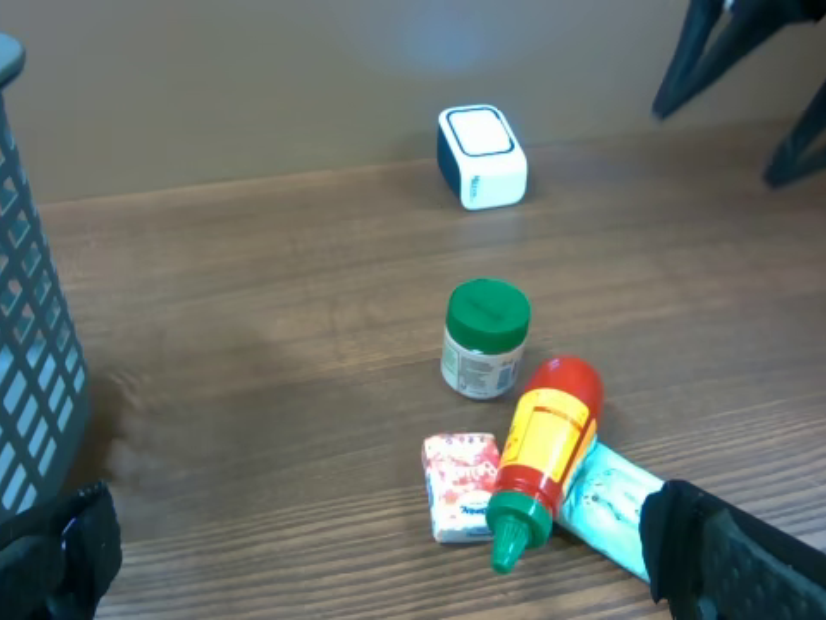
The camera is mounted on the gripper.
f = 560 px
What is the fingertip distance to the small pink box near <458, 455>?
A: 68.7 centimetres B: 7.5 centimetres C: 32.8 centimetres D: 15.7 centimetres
C
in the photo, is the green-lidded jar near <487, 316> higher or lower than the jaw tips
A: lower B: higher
B
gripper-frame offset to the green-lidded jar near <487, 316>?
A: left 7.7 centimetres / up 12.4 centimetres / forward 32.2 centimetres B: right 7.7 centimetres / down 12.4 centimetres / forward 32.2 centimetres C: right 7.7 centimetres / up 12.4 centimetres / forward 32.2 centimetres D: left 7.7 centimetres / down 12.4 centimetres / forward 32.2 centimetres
B
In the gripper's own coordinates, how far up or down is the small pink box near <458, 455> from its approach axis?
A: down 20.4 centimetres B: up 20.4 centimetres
A
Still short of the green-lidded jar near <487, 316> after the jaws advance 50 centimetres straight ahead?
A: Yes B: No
B
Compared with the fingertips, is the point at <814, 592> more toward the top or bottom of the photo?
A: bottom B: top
A
